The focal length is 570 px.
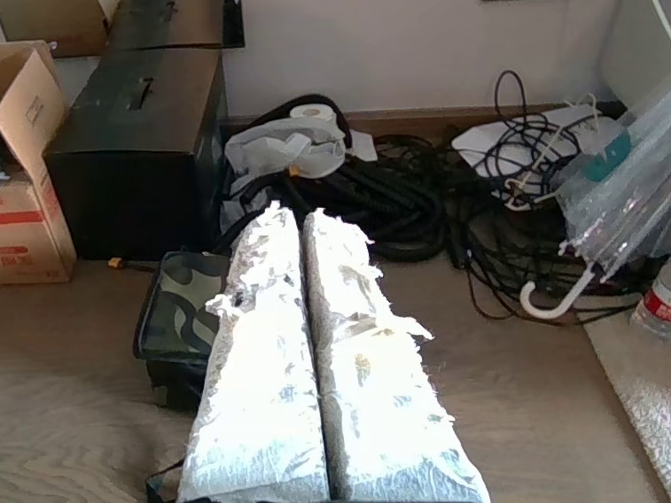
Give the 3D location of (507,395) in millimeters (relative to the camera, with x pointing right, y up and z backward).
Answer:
(250, -215, -887)

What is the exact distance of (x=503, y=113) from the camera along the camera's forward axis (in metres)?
1.380

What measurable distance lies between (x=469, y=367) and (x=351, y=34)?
716 mm

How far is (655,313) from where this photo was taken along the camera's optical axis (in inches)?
36.62

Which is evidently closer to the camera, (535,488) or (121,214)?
(535,488)

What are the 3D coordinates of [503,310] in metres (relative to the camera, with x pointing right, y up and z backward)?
(0.275, -0.100, -1.005)

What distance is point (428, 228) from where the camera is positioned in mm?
1114

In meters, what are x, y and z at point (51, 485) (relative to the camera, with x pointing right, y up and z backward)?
(-0.393, -0.327, -0.733)

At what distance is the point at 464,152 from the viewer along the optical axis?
1223mm

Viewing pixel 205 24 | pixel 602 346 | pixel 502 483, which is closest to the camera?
pixel 502 483

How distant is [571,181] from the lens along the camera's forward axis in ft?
3.005

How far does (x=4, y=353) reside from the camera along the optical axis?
2.901ft

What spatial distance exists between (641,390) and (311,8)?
35.09 inches

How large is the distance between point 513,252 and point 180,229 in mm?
607

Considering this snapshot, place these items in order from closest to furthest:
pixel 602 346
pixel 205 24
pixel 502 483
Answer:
pixel 502 483, pixel 602 346, pixel 205 24

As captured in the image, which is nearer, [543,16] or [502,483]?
[502,483]

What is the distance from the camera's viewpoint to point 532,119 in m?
1.291

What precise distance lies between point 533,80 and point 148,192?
0.891 m

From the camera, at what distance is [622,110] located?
4.364ft

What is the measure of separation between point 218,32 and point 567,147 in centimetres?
73.5

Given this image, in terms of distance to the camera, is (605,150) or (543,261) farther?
(543,261)

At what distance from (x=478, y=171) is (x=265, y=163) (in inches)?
16.55

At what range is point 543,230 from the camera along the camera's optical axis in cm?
113.0
